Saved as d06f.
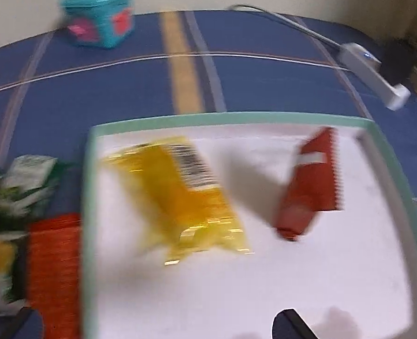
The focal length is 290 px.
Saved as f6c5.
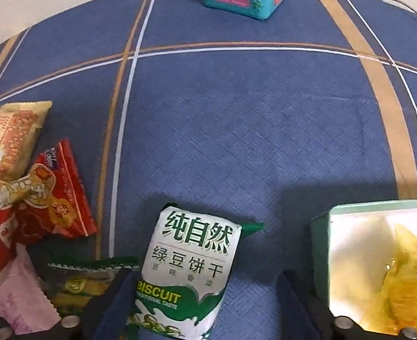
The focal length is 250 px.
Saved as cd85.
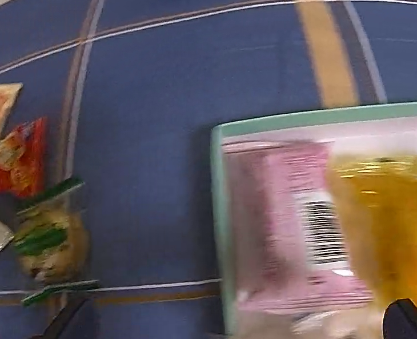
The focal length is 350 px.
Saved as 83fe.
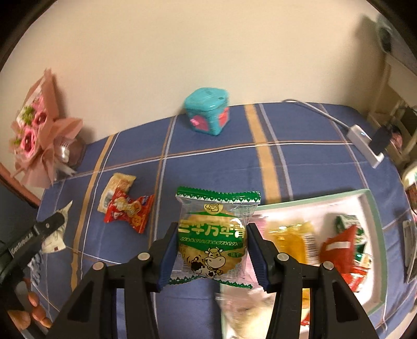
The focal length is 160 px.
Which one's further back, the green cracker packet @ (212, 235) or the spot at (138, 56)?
the spot at (138, 56)
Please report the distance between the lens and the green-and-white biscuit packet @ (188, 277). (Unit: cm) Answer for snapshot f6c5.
10.6cm
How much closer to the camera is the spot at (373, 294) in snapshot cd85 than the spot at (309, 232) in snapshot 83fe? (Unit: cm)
3.5cm
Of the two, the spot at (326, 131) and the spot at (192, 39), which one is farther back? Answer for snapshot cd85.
the spot at (192, 39)
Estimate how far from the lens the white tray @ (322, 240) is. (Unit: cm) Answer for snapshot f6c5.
11.0cm
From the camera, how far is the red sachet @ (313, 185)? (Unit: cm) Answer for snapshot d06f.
17.3cm
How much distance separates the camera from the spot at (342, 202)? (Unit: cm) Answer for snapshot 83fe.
21.7cm
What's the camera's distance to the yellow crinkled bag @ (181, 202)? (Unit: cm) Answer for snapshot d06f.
18.8cm
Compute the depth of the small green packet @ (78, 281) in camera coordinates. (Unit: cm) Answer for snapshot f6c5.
12.5cm
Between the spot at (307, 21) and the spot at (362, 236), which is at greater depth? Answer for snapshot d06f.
the spot at (307, 21)
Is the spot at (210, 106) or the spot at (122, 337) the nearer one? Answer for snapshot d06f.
the spot at (122, 337)
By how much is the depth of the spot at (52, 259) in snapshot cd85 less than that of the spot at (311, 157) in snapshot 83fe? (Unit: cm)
7.3cm
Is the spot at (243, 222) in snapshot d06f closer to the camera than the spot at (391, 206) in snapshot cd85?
no
